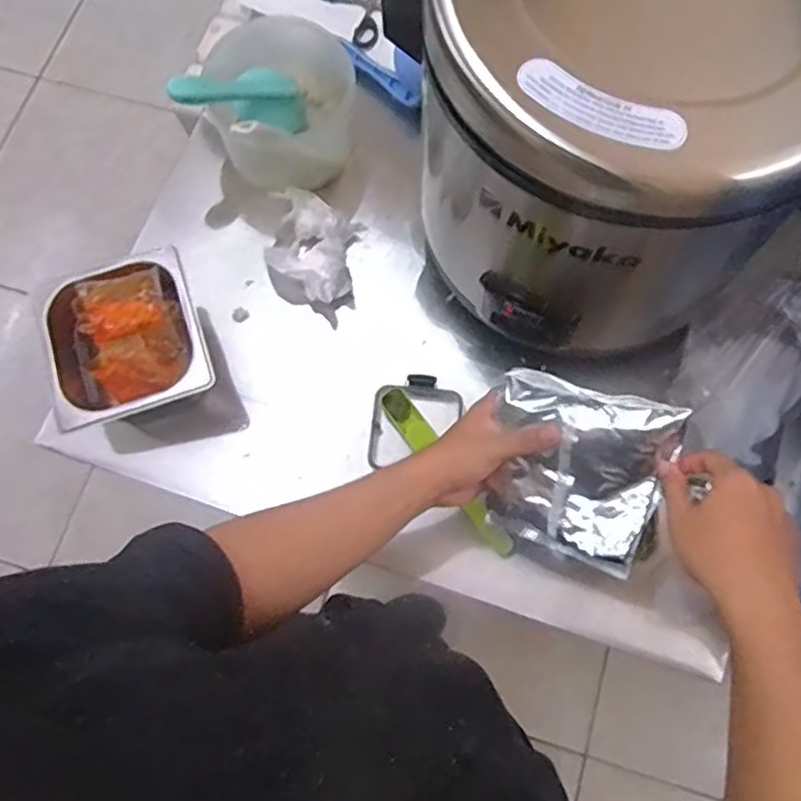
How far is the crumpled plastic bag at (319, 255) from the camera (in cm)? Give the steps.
Endpoints: (313, 193), (314, 307)
True size: about 13.6 cm
Size in the image = sqrt((314 - 313)^2 + (307 - 193)^2) = 114 px
Focal length: about 690 px
Depth = focal length * true size / size in the image = 690 * 13.6 / 114 = 82.3 cm
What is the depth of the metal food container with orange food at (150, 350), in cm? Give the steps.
Endpoints: (51, 412), (215, 353)
True size: about 19.2 cm
Size in the image = sqrt((215 - 51)^2 + (412 - 353)^2) = 174 px
Depth = focal length * true size / size in the image = 690 * 19.2 / 174 = 76.1 cm
